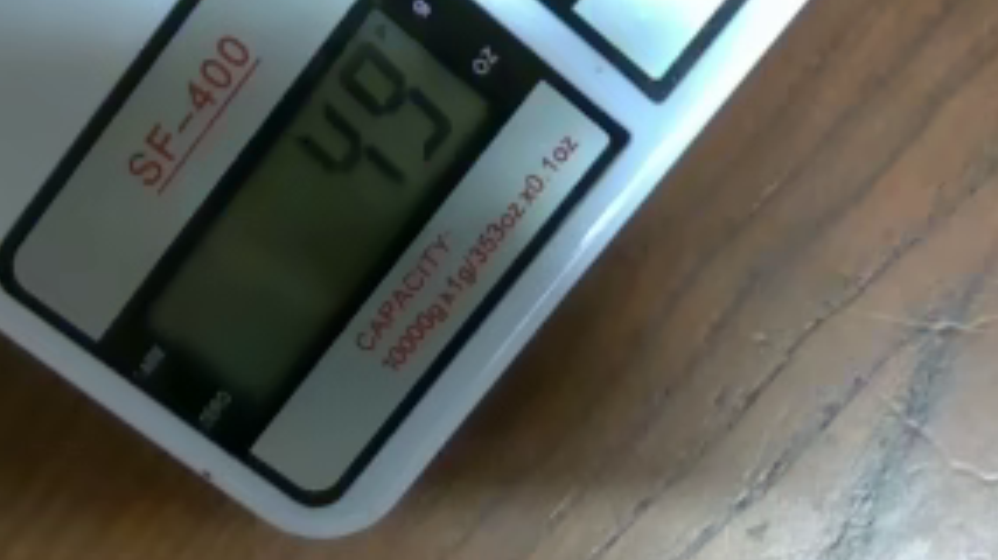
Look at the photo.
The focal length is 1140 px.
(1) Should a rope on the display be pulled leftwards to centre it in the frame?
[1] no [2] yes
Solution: 1
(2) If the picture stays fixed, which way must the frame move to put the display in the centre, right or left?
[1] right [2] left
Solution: 2
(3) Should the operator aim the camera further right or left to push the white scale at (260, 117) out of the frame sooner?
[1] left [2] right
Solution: 2
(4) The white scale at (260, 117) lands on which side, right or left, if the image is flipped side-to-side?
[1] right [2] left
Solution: 1
